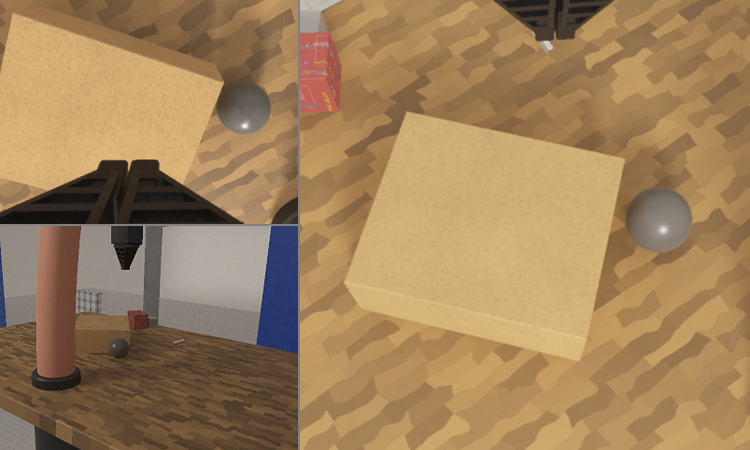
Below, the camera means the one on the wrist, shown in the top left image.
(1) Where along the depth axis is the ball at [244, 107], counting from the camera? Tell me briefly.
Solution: Around 26.3 centimetres.
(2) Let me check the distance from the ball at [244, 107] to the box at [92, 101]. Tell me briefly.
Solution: Best guess: 12.0 centimetres.
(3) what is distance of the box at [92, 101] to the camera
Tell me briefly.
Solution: I'd estimate 25.5 centimetres.
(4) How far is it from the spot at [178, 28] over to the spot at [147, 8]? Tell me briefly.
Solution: About 3.3 centimetres apart.
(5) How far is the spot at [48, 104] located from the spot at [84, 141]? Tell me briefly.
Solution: Around 4.0 centimetres, point to point.
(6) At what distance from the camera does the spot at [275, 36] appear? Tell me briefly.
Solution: Close to 28.4 centimetres.
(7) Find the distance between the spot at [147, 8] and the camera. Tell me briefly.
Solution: About 28.1 centimetres.
